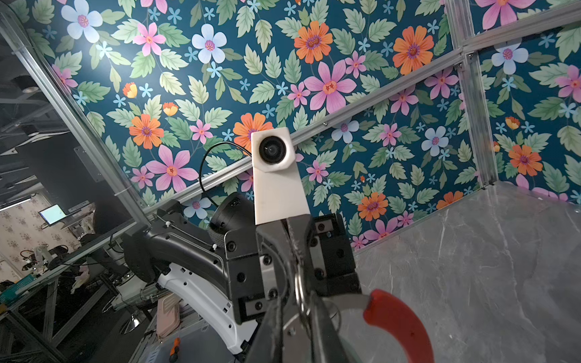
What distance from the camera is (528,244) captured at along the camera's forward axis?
48.1 cm

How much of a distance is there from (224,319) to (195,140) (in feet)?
1.47

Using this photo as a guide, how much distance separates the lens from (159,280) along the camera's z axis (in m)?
0.36

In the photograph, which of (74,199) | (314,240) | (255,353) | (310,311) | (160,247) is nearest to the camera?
(255,353)

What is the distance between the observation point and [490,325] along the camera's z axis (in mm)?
395

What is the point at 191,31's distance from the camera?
1.906ft

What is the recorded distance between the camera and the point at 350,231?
2.526 ft

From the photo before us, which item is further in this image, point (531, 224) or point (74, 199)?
point (74, 199)

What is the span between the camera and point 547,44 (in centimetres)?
44.9

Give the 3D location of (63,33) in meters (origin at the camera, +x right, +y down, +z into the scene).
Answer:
(-0.552, -0.337, 0.564)

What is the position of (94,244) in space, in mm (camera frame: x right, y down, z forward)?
(-649, 196, 768)

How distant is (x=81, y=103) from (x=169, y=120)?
0.22 metres

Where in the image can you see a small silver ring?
(301,294)

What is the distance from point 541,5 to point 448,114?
287 mm

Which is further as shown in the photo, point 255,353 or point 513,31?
point 513,31

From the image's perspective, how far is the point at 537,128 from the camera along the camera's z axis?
536mm

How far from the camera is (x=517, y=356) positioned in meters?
0.35

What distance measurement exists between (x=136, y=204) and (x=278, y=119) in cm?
46.6
